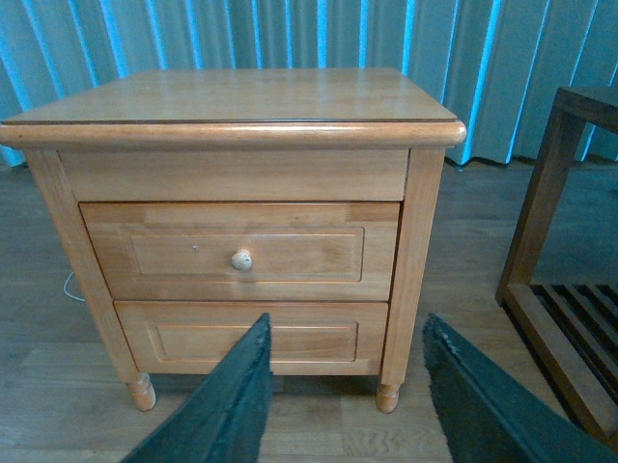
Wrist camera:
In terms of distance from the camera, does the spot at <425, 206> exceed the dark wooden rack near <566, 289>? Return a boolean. False
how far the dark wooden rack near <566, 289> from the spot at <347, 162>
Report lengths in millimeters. 703 mm.
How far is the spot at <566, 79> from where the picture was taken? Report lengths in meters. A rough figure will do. 1.43 m.
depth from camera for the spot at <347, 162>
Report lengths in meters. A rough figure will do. 0.40 m.
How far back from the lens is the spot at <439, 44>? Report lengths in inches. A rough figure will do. 55 in.
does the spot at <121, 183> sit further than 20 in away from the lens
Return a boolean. False
